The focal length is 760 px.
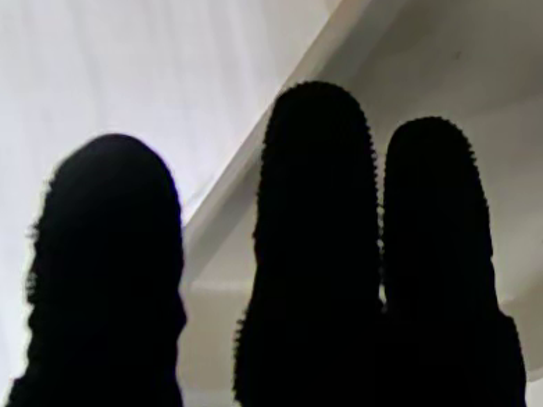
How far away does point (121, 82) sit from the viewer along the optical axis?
523 mm

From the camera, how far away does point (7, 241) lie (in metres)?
0.497

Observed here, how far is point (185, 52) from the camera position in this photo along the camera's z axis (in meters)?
0.539

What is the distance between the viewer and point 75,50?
517 millimetres

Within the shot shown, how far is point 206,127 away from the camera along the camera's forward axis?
21.25 inches

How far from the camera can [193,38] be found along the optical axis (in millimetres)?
542

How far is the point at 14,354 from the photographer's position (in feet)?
1.617

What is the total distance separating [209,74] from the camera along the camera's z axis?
0.544m
